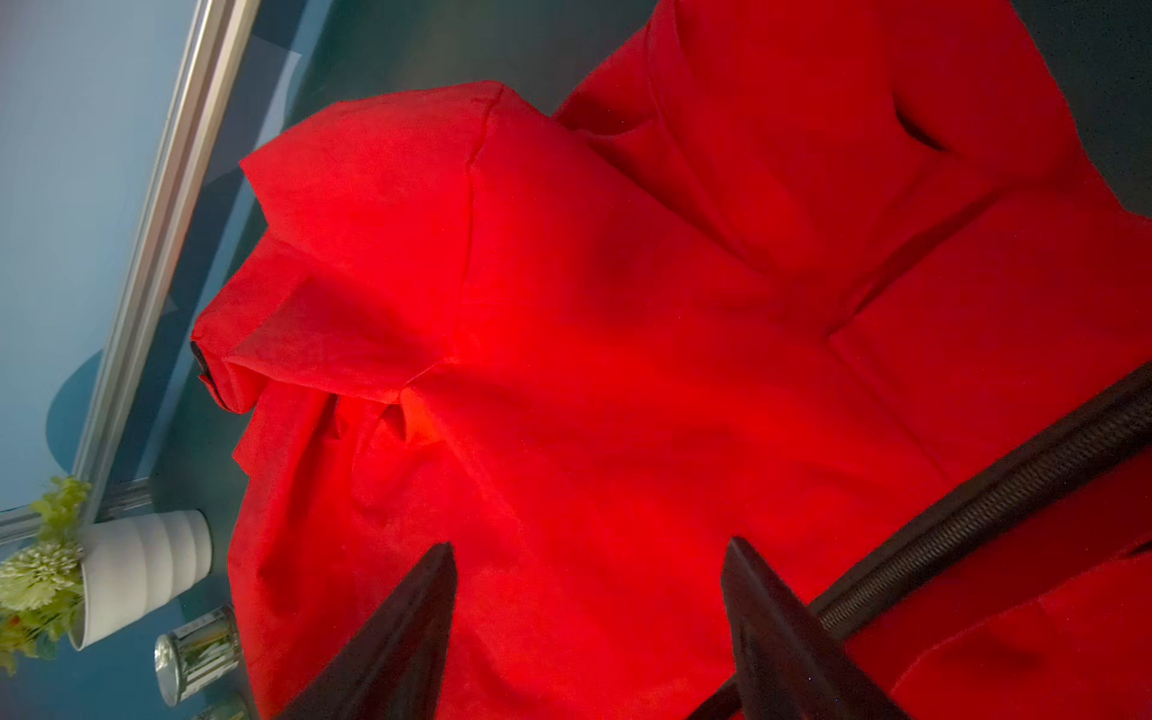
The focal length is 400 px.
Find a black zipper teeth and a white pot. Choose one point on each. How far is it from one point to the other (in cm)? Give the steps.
Black zipper teeth: at (1029, 471), depth ≈ 11.6 cm
White pot: at (146, 553), depth ≈ 49.6 cm
Difference across the image ≈ 70.0 cm
Depth difference = 49.6 − 11.6 = 38.0 cm
Straight-line distance = √(difference across the image² + depth difference²) = √(70.0² + 38.0²) = 79.6 cm
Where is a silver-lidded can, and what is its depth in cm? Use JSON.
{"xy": [198, 651], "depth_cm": 48.5}
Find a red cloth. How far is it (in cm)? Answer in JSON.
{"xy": [657, 323], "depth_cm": 15.8}
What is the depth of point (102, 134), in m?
0.374
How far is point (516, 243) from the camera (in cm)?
17.2
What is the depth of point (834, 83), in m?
0.140
